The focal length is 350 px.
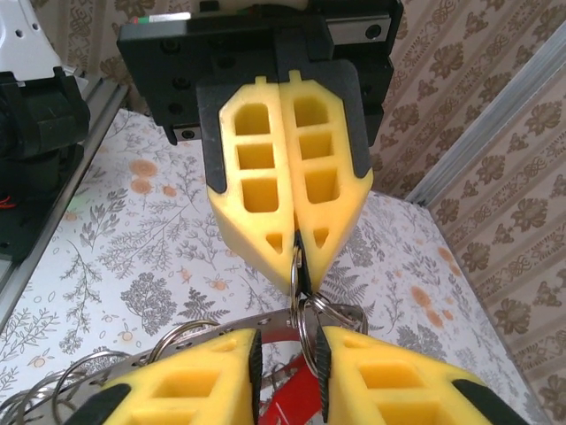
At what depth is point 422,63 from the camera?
675mm

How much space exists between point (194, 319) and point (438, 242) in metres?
0.571

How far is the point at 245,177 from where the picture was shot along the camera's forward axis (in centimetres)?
10.3

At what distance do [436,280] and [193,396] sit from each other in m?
0.654

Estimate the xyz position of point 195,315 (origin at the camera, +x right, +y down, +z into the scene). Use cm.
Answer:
(-10.1, 11.6, 38.8)

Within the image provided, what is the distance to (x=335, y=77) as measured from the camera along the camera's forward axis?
11.1 centimetres

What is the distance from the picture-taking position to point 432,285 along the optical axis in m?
0.627

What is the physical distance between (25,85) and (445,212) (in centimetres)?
83.5

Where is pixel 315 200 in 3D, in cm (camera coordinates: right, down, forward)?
(1.0, -0.4, 11.3)

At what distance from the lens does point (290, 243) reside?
0.101 m

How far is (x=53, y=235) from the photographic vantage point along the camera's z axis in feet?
1.250

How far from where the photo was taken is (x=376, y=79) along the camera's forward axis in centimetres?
14.3

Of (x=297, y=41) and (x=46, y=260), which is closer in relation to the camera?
(x=297, y=41)

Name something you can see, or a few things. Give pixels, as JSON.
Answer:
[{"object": "red-headed key", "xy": [296, 410]}]

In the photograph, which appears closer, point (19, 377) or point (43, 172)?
point (19, 377)

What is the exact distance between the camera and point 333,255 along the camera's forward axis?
0.105 metres

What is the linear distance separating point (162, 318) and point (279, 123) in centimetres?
32.5
